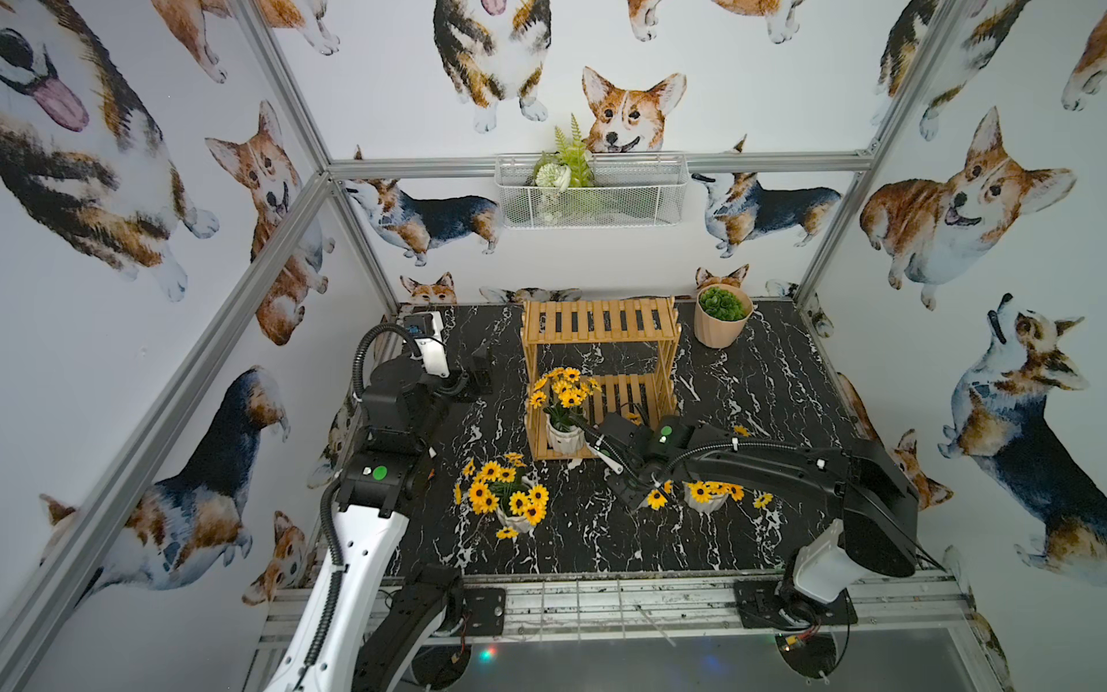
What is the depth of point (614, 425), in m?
0.643
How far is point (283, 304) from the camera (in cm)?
80.4
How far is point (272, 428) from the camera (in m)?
0.765
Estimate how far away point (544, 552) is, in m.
0.823
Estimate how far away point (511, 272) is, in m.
1.210
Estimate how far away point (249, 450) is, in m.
0.713
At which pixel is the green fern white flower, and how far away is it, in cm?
(568, 166), 83.4 cm
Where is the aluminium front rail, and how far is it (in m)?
(530, 609), 0.764 m
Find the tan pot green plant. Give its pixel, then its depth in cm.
(722, 311), 106.4 cm
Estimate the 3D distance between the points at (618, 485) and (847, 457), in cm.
35.8
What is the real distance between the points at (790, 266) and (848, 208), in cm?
21.4
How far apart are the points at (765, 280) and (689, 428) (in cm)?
81.2
